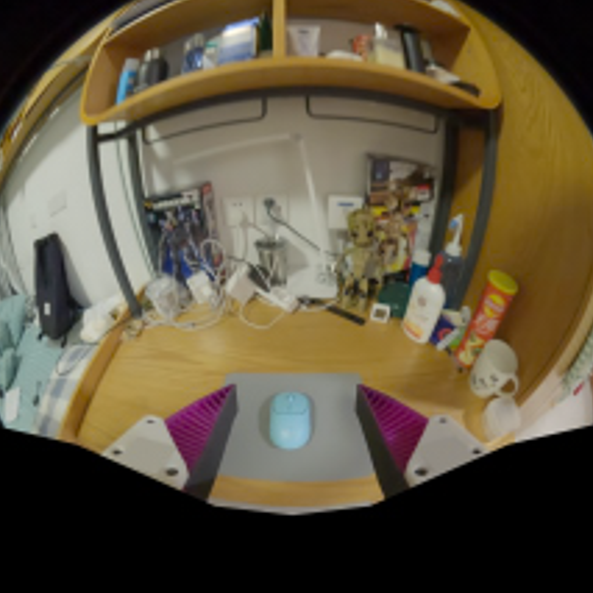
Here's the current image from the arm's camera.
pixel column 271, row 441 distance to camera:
34.1 centimeters.
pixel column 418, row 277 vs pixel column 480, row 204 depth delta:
20.9 centimeters.
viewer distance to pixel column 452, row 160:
47.5 centimeters.
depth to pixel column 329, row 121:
48.8 centimeters.
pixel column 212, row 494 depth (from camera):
25.6 centimeters.
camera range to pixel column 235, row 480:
28.1 centimeters.
